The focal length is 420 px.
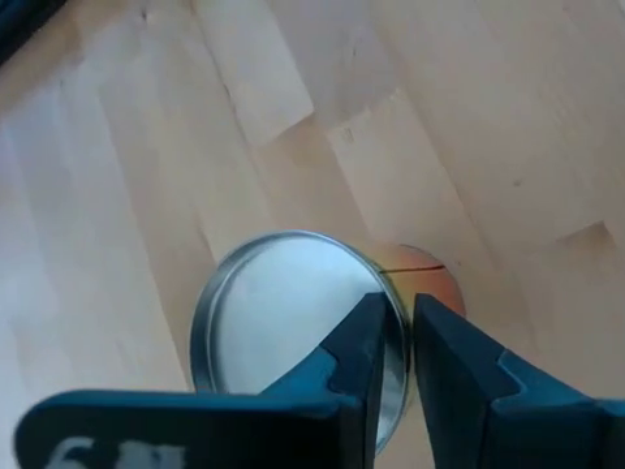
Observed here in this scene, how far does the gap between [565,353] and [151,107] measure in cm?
27.8

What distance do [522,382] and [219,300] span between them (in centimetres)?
9.5

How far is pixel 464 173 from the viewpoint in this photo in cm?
19.1

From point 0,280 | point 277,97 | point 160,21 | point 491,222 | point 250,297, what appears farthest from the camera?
point 0,280

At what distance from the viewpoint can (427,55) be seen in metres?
0.203

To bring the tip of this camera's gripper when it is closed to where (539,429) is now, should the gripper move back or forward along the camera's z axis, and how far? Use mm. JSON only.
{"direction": "back", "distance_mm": 64}

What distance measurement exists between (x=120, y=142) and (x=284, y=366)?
23.7 cm

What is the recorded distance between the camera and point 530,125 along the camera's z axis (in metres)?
0.178

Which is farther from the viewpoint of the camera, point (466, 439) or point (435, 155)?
point (435, 155)

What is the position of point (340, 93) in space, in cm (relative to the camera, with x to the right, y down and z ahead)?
(1.5, -7.5, 22.4)

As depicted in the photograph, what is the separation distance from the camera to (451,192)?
0.194 metres

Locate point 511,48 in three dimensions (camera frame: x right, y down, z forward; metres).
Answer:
(0.091, -0.085, 0.184)

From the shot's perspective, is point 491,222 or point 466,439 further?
point 491,222

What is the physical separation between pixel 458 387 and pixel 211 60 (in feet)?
0.833

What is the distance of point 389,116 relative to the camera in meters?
0.210

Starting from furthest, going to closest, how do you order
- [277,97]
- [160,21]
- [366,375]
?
1. [160,21]
2. [277,97]
3. [366,375]

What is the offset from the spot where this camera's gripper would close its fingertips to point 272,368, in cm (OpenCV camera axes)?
(-3.3, 1.9, 1.6)

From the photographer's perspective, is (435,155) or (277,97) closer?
(435,155)

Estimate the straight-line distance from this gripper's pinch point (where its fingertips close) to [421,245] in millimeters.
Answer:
97

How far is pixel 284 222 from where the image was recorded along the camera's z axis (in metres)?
0.236

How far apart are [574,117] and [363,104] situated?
0.099 meters

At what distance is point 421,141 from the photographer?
0.662 ft

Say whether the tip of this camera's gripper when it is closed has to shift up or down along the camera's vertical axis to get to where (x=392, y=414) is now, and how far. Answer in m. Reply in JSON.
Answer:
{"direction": "down", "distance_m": 0.025}

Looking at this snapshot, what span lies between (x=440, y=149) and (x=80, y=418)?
0.188 metres

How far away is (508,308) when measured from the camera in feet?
0.586

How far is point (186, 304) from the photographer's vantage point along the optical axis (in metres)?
0.264

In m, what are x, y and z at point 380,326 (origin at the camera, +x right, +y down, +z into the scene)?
(0.014, 0.018, 0.083)
